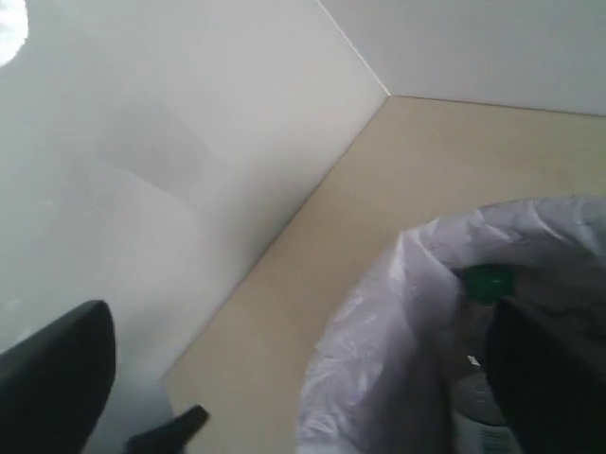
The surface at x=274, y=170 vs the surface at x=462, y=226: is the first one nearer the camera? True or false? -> False
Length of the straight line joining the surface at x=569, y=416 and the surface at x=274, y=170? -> 26.7 inches
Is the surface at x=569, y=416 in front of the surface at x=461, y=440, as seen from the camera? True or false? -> True
